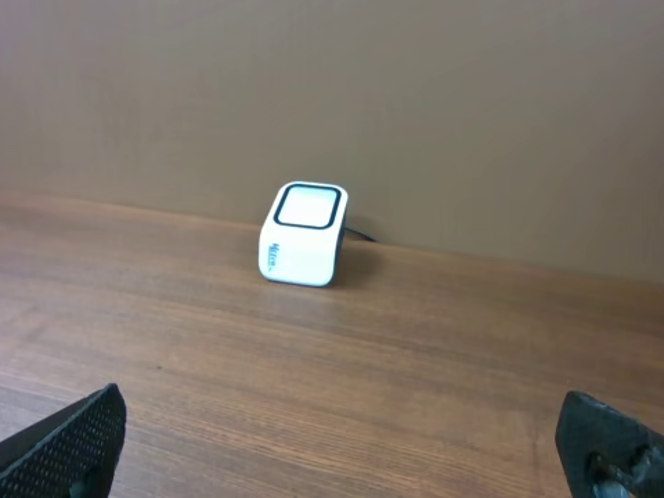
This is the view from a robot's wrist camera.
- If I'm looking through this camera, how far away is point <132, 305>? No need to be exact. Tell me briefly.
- The camera is 47 centimeters from point <132, 305>.
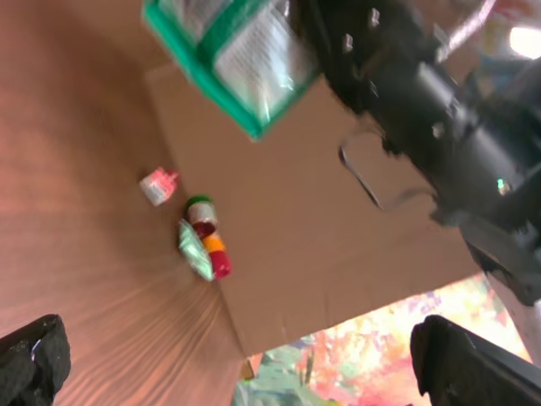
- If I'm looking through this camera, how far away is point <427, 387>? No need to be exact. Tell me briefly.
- The camera is 10 centimeters from point <427, 387>.
